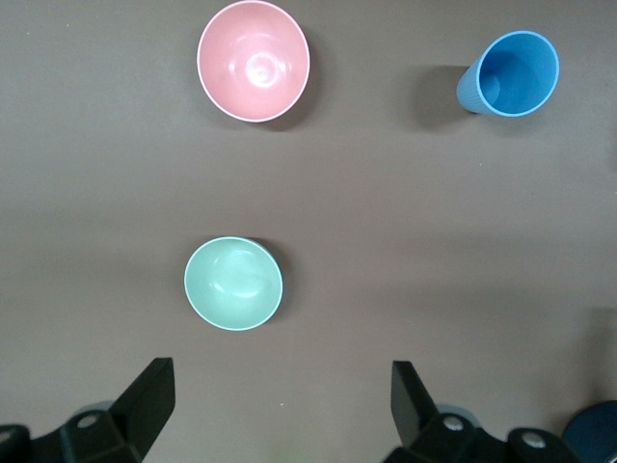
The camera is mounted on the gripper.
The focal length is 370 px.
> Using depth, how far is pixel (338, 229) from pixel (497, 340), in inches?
about 11.6 inches
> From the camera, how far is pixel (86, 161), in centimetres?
about 53.3 centimetres
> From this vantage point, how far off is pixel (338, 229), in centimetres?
about 53.4 centimetres
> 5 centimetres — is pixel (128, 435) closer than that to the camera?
nope
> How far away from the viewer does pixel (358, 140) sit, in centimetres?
about 50.6 centimetres
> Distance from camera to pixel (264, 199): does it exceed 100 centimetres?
nope
